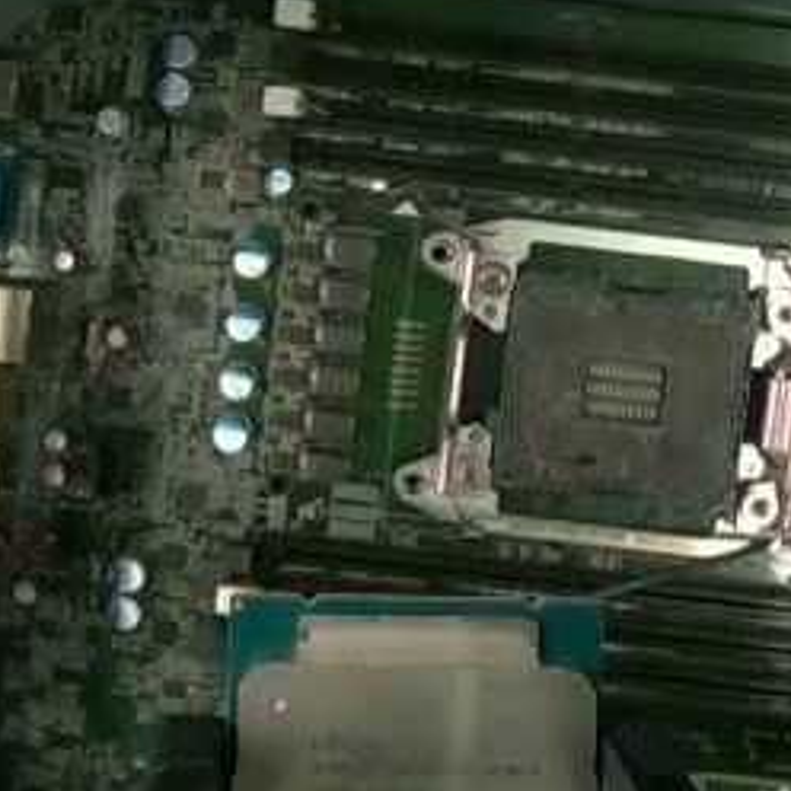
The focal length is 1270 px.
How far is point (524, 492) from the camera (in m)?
0.306
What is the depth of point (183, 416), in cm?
30.7
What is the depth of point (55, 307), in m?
0.305
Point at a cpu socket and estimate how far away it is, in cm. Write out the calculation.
Position in the image: (642, 384)
Edges: (603, 542), (640, 235)
Span in pixels = √((640 - 603)² + (542 - 235)²) = 309 px
Actual span ≈ 7.5 cm
Depth = focal length · actual span / span in pixels = 1270 · 7.5 / 309 = 30.8 cm
